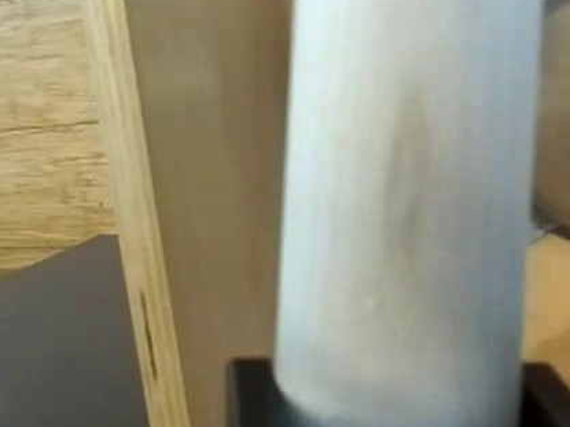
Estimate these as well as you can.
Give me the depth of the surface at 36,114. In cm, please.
~115.3cm
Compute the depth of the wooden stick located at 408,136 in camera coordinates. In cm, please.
~15.0cm
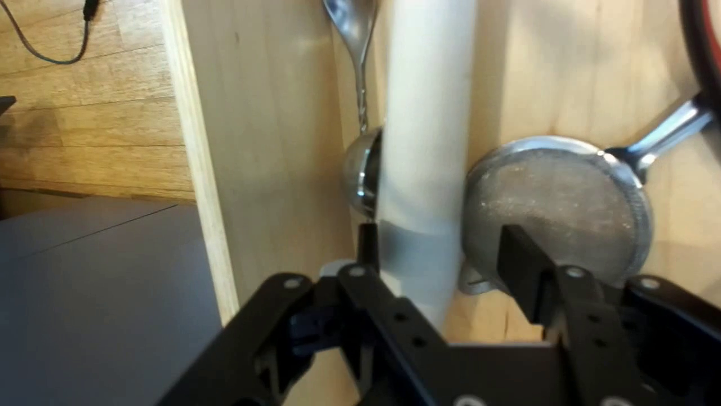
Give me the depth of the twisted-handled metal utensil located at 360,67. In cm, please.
~20.0cm
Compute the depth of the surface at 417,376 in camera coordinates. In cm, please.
~7.5cm
